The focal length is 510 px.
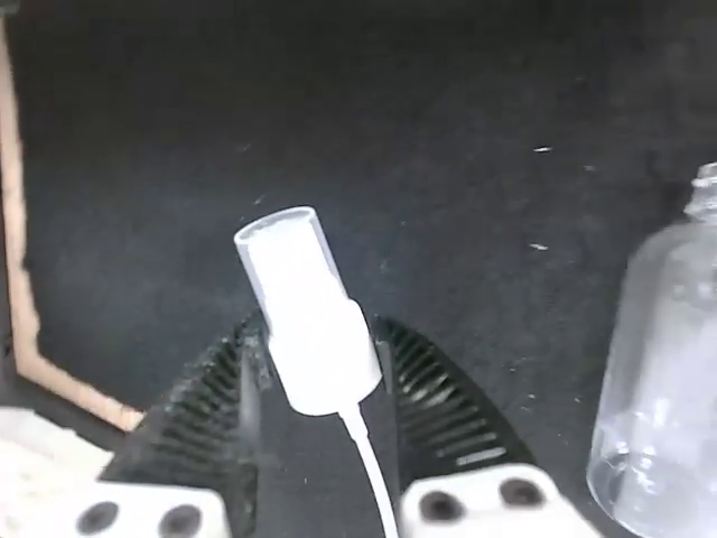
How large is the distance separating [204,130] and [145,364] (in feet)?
0.239

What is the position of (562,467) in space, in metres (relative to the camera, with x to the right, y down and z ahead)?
(0.076, 0.073, 0.184)

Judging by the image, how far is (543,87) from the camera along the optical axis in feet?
0.443

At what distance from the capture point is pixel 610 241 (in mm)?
153

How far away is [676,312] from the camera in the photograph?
0.486 feet

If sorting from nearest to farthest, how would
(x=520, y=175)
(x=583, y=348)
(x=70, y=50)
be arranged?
(x=70, y=50)
(x=520, y=175)
(x=583, y=348)

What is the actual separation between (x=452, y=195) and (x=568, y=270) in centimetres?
4.5

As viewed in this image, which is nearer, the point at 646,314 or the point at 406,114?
the point at 406,114

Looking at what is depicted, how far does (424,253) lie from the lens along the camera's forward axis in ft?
0.488

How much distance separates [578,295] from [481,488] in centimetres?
9.8

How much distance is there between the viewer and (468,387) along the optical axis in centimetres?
10.3

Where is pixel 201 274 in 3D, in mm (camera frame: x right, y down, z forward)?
(-43, 3, 145)

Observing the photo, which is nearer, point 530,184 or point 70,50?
point 70,50

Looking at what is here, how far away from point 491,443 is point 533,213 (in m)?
0.079

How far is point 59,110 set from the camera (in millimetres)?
126

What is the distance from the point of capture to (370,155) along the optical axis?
0.137 metres

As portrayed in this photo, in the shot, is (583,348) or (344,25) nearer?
(344,25)

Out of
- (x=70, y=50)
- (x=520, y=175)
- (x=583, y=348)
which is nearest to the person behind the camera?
(x=70, y=50)

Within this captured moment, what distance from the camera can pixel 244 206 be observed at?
0.139 m

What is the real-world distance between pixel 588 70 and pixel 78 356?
0.539 feet

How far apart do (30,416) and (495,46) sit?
0.170 meters

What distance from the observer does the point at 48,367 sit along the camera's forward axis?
0.152 m

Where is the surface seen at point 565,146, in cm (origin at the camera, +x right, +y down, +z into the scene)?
(5.9, -3.3, 14.1)
